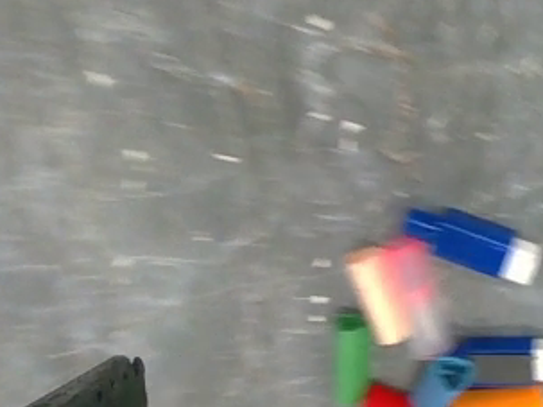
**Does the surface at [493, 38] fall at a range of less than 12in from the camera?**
yes

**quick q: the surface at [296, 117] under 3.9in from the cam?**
no

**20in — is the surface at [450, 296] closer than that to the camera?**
yes

